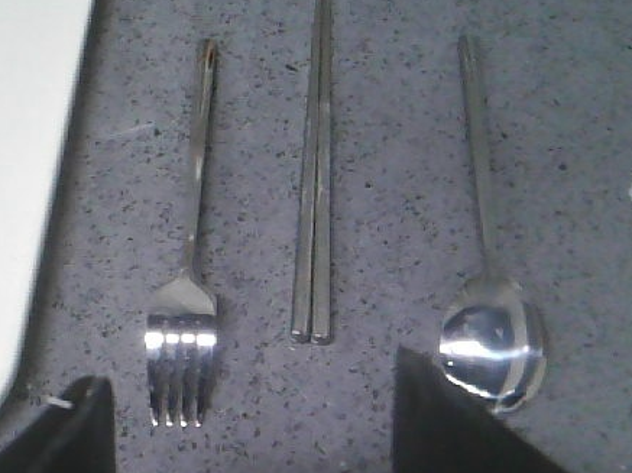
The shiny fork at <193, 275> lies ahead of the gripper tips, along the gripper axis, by 147 millimetres.
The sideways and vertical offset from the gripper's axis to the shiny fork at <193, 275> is 23 millimetres left and 40 millimetres down.
